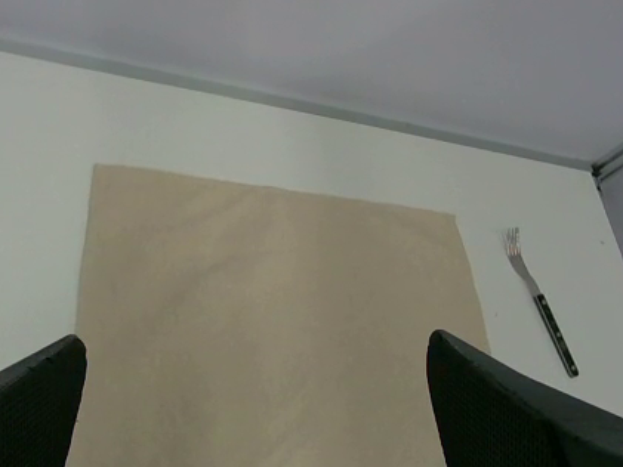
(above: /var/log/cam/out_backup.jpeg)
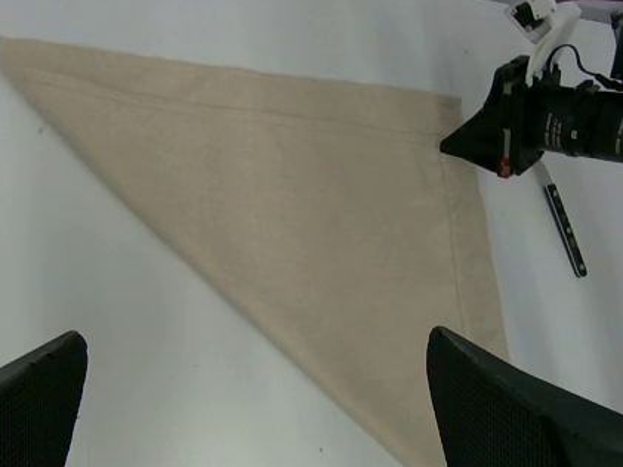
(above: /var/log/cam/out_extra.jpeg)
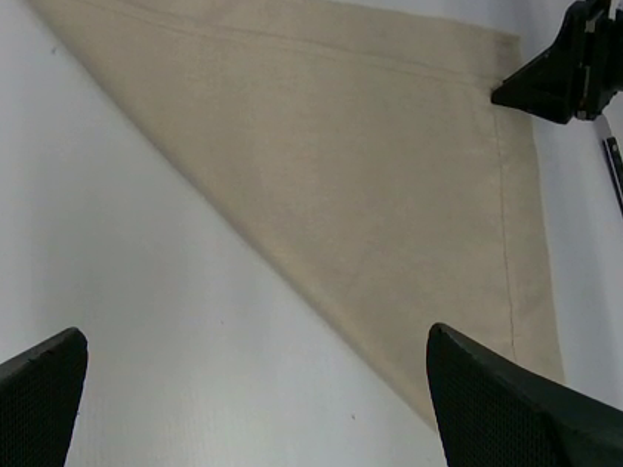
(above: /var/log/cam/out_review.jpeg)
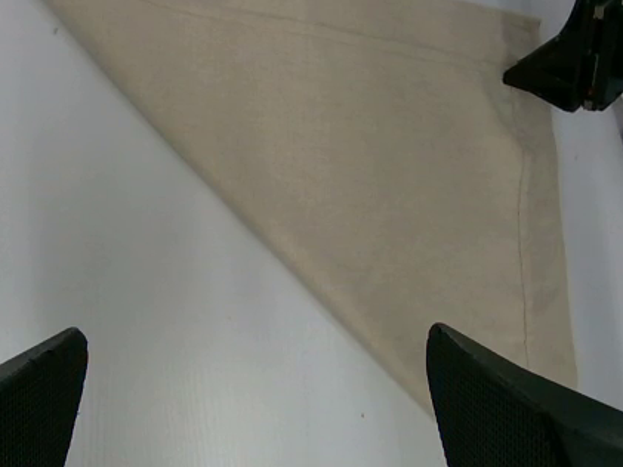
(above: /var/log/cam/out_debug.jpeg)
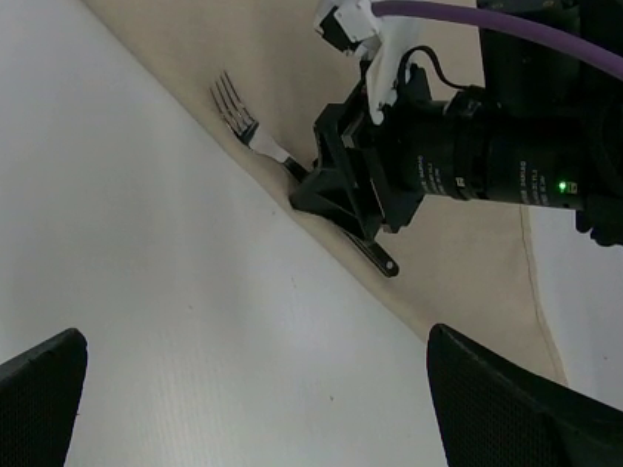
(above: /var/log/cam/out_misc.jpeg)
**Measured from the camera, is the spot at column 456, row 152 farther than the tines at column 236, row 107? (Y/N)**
N

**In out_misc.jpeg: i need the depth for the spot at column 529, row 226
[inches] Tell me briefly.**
Its depth is about 23 in.

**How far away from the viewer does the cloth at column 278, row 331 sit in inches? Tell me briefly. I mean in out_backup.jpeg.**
25 in or so.

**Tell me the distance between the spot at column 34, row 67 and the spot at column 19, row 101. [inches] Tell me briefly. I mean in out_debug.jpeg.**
~1 in

